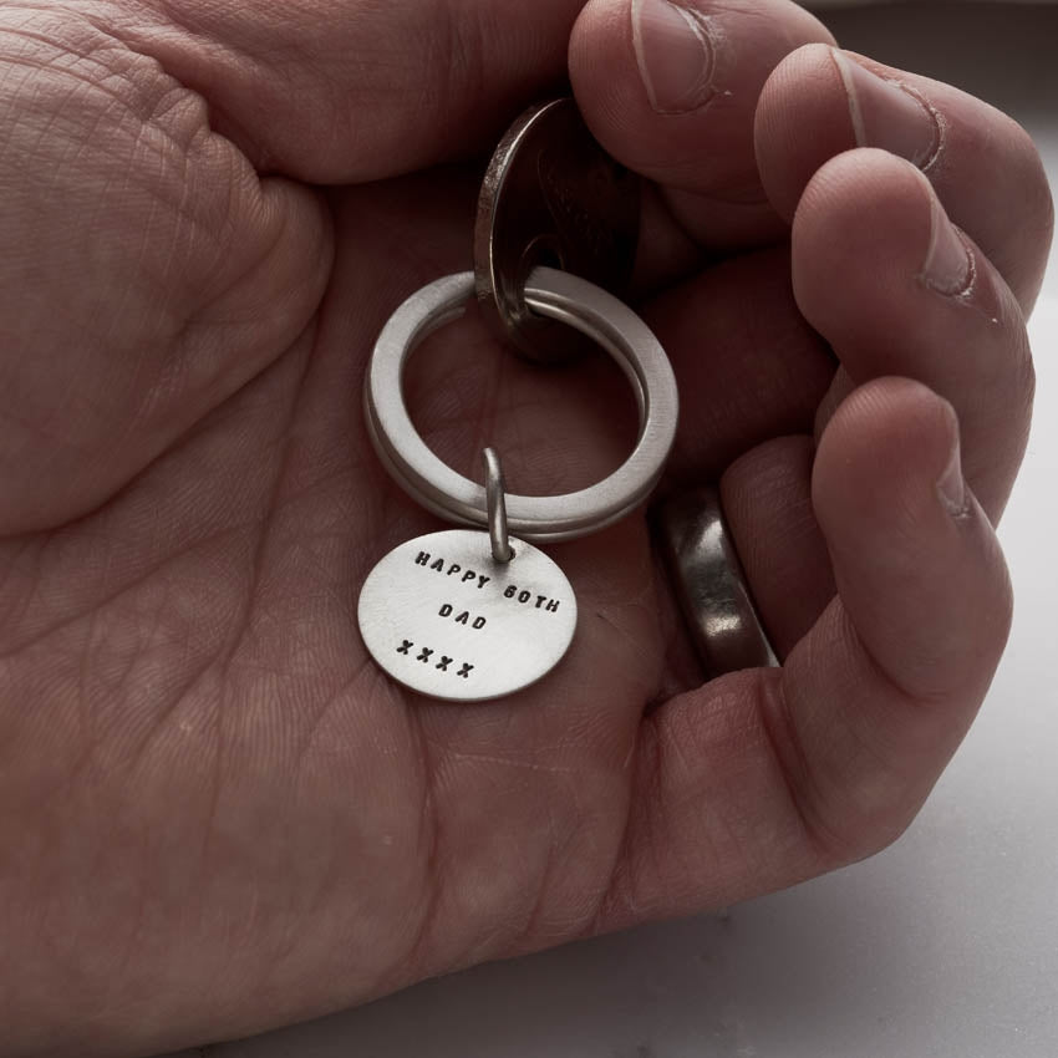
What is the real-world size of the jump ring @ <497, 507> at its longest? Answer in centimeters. I make the jump ring @ <497, 507> about 1.1 cm.
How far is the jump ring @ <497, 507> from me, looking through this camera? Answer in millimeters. It's about 199 mm away.
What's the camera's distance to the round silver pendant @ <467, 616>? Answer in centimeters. It's roughly 19.8 cm from the lens.
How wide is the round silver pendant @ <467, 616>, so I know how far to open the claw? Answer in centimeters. 2.1 cm or so.
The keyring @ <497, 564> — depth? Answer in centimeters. It's roughly 20.1 cm from the lens.
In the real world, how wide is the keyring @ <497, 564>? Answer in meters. About 0.030 m.
